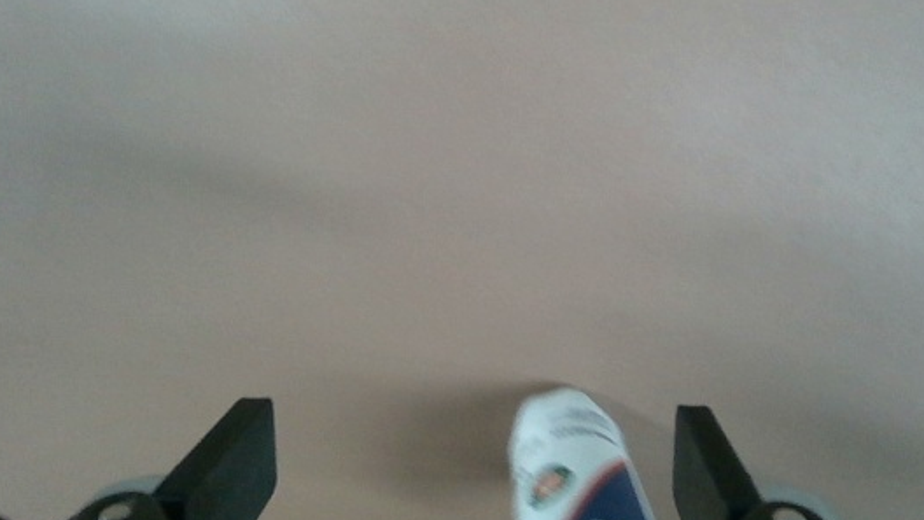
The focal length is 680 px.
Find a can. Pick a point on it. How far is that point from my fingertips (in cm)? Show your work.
Where the fingertips would meet: at (475, 442), depth ~ 16.4 cm
Can: at (574, 505), depth ~ 33.6 cm
Forward = object depth - fingertip depth = 33.6 - 16.4 = 17.2 cm
Right of the fingertips ~ 3.9 cm
Down from the fingertips ~ 9.6 cm
Straight-line distance = sqrt(forward**2 + right**2 + down**2) = sqrt(17.2**2 + 3.9**2 + 9.6**2) = 20.1 cm
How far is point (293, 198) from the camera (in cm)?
44.8
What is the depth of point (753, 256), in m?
0.47
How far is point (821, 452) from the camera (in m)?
0.49
